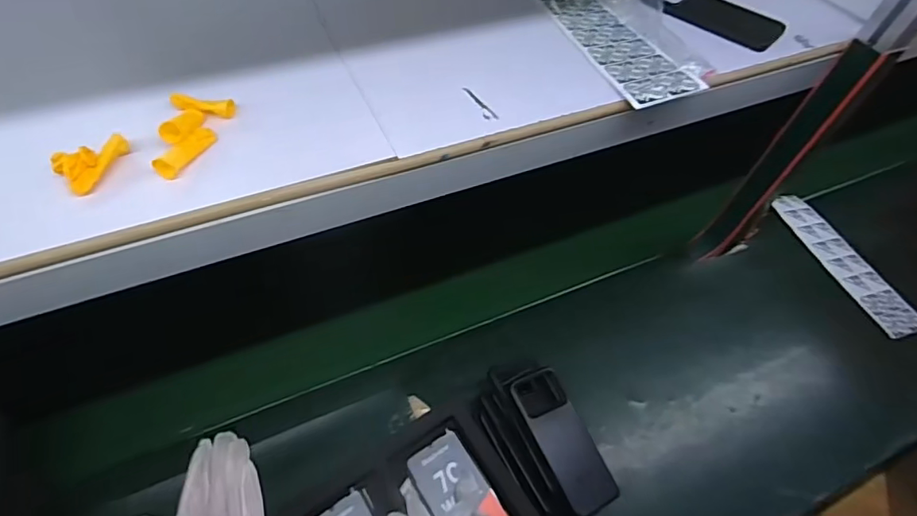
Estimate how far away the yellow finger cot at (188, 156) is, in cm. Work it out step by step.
Opposite edges: (157, 174), (211, 129)
Real size ≈ 5.9 cm
Size in pixels = √((211 - 157)² + (174 - 129)²) = 70 px
Focal length ≈ 510 px
Distance = focal length × real size / size in pixels = 510 × 5.9 / 70 = 43.0 cm
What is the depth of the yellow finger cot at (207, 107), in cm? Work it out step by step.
Opposite edges: (169, 101), (236, 109)
Real size ≈ 6.2 cm
Size in pixels = √((236 - 169)² + (109 - 101)²) = 67 px
Distance = focal length × real size / size in pixels = 510 × 6.2 / 67 = 47.2 cm
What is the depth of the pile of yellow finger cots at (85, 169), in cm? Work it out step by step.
Opposite edges: (52, 171), (130, 146)
Real size ≈ 6.6 cm
Size in pixels = √((130 - 52)² + (171 - 146)²) = 82 px
Distance = focal length × real size / size in pixels = 510 × 6.6 / 82 = 41.0 cm
